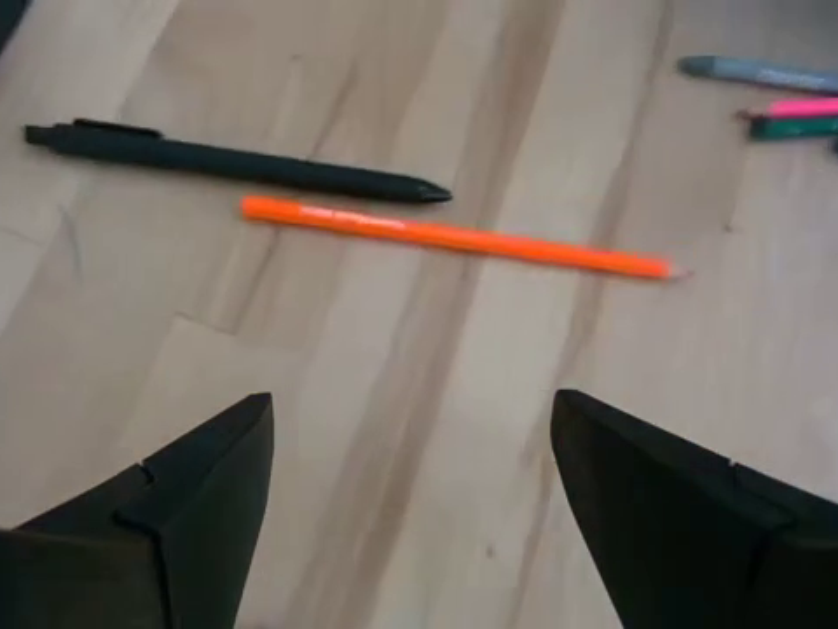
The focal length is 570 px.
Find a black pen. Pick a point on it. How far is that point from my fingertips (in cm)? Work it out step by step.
Where the fingertips would meet: pixel (412, 415), depth ≈ 10.9 cm
Black pen: pixel (233, 161), depth ≈ 19.3 cm
Ahead = object depth - fingertip depth = 19.3 - 10.9 = 8.4 cm
Right of the fingertips ≈ -5.3 cm
Down from the fingertips ≈ -7.2 cm
Total distance = sqrt(ahead^2 + right^2 + down^2) = sqrt(8.4^2 + (-5.3)^2 + (-7.2)^2) = 12.3 cm
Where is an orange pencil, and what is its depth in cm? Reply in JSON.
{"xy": [451, 235], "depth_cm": 20.4}
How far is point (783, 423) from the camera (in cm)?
21.5
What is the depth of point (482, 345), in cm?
20.0
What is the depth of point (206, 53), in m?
0.20
